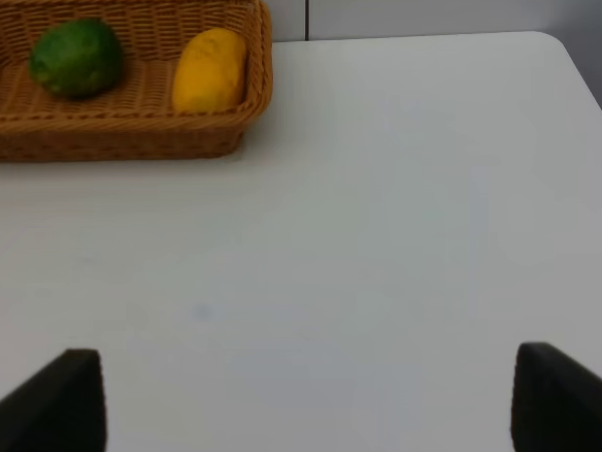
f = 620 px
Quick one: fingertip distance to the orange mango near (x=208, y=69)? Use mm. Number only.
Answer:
432
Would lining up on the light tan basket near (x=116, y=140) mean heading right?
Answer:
no
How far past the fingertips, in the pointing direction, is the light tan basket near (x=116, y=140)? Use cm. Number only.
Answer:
39.0
